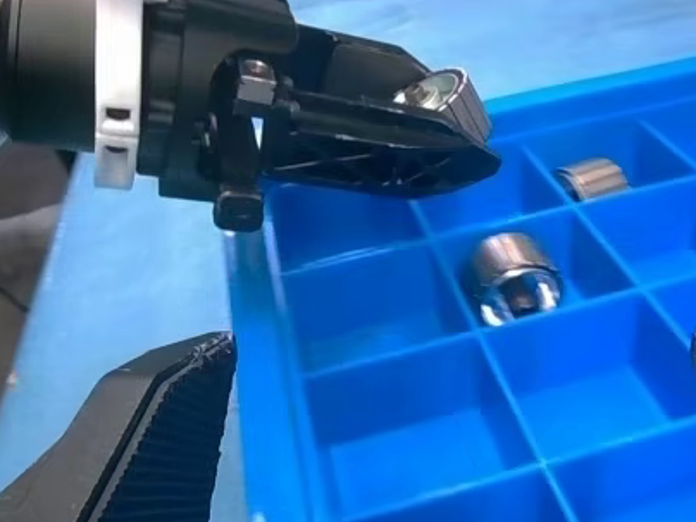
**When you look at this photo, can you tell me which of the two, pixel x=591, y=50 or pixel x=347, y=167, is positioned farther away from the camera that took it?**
Pixel x=591, y=50.

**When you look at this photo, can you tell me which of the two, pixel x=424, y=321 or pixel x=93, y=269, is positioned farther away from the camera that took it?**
Pixel x=93, y=269.

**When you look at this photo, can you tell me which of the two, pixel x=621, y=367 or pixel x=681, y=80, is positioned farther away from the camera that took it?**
Pixel x=681, y=80.

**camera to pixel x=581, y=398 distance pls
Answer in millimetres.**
~228 mm.

